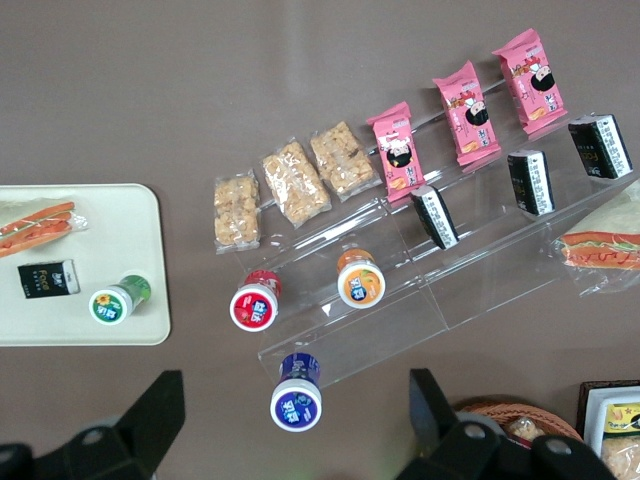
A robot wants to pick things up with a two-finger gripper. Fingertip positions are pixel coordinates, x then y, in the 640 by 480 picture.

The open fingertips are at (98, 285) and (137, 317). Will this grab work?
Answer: Yes

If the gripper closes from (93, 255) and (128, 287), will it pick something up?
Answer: No

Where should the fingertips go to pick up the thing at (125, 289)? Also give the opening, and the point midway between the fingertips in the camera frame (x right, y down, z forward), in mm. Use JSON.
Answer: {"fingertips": [[103, 279], [135, 319]], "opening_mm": 74, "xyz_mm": [-306, 88, 571]}

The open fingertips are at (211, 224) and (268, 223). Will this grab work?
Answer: Yes

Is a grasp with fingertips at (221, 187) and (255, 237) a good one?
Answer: No

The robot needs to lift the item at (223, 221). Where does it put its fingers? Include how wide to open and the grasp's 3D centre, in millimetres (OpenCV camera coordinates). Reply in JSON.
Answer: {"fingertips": [[210, 213], [265, 210]], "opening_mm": 82, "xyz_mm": [-128, -42, 572]}

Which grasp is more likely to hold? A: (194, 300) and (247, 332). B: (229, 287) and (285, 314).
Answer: B

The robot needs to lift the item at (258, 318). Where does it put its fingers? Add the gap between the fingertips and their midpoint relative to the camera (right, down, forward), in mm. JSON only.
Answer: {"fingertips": [[230, 287], [285, 313]], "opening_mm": 76, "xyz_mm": [-83, 74, 479]}

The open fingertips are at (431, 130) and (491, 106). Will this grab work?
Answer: Yes

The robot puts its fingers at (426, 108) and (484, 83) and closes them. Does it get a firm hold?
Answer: Yes

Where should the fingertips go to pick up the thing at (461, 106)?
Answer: [[434, 136], [491, 112]]

